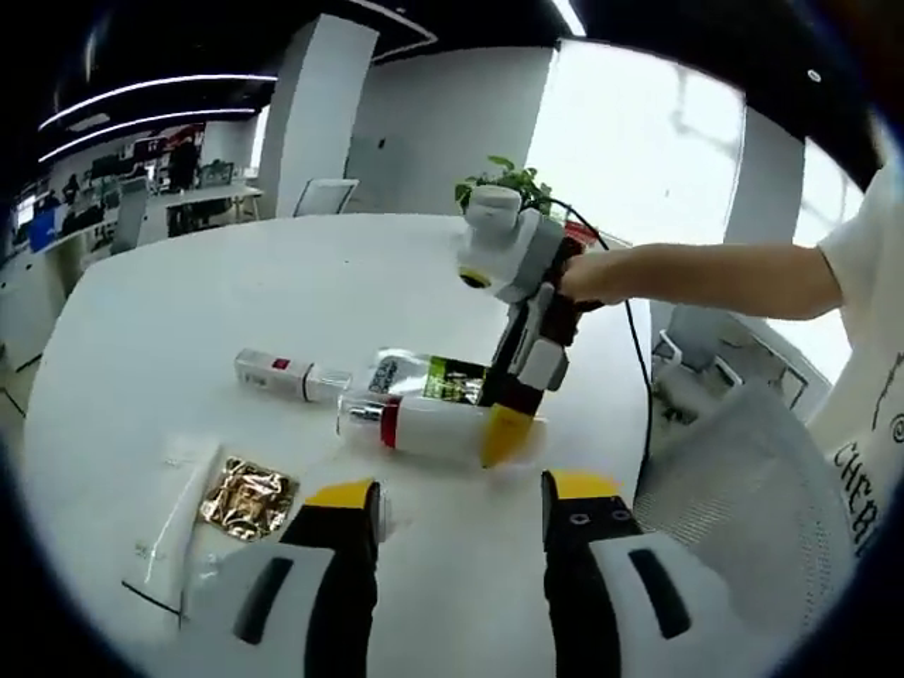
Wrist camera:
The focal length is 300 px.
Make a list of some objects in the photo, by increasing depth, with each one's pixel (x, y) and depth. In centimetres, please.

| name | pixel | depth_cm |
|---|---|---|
| gold foil package | [249, 502] | 14.6 |
| white bottle | [431, 427] | 21.1 |
| green potted plant | [523, 181] | 93.3 |
| gray mesh chair | [319, 197] | 106.1 |
| gray mesh chair | [687, 352] | 139.1 |

